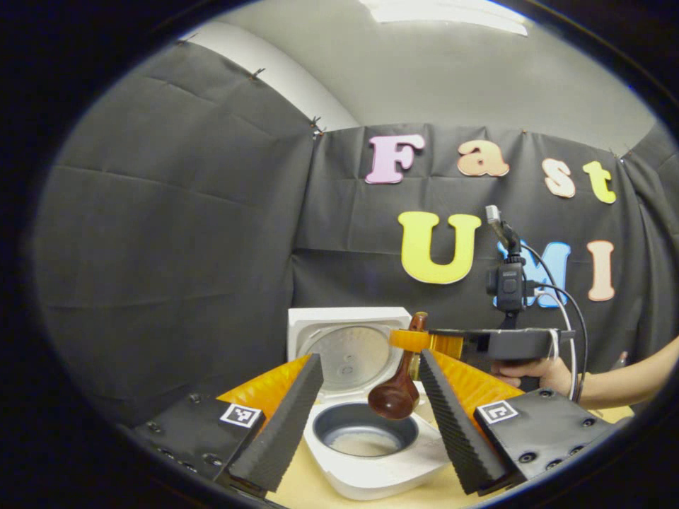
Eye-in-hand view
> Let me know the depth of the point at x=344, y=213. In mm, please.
1043 millimetres
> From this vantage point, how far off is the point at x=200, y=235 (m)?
0.684 metres
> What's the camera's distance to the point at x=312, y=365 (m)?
0.129 metres
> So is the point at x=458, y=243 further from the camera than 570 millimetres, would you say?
yes
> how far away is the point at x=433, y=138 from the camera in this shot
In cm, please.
95.1 centimetres
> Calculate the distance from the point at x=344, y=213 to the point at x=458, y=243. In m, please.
0.536 metres
